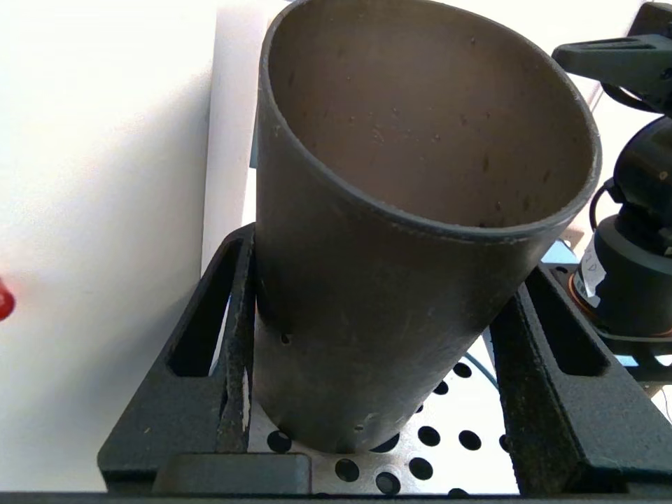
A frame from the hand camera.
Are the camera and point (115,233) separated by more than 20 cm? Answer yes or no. No
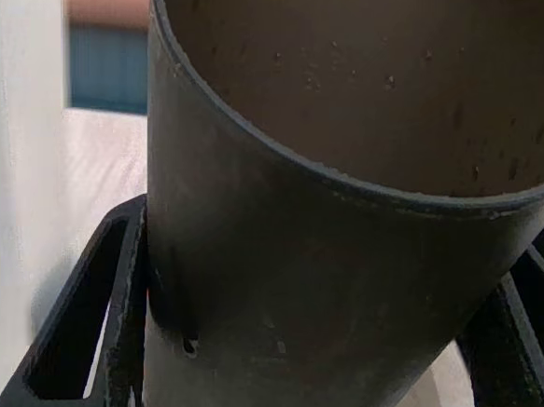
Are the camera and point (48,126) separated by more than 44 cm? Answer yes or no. No
